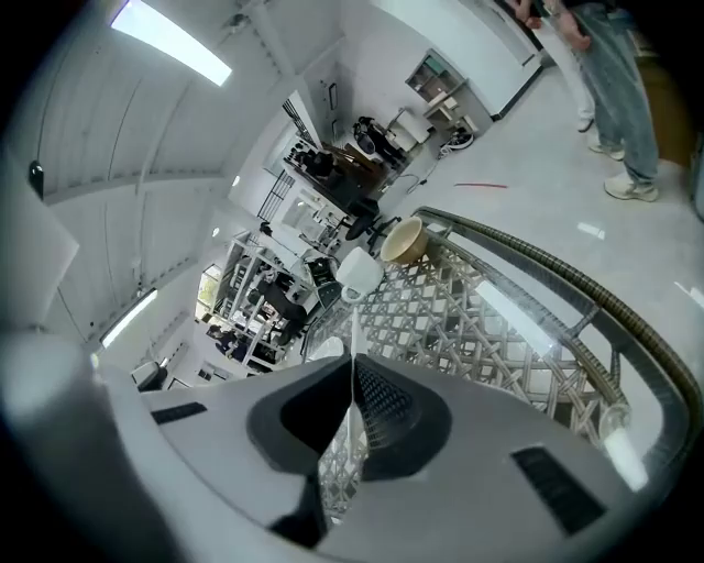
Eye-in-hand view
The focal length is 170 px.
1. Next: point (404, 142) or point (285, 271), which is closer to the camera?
point (285, 271)
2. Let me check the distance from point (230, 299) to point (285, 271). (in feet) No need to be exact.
about 5 ft
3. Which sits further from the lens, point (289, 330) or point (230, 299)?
point (230, 299)
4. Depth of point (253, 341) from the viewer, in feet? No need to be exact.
about 9 ft
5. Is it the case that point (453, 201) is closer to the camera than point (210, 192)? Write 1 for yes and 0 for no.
1
